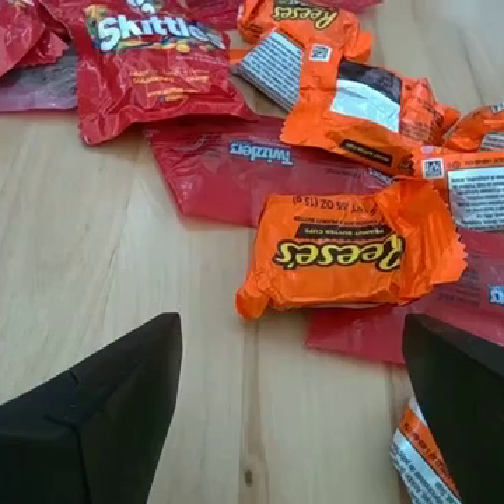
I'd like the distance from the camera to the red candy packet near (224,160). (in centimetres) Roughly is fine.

Its depth is about 18 cm.

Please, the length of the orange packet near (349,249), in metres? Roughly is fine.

I make the orange packet near (349,249) about 0.06 m.

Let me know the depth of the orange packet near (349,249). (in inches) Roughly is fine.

Roughly 6 in.

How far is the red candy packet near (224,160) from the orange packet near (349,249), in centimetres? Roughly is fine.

Around 6 cm, point to point.

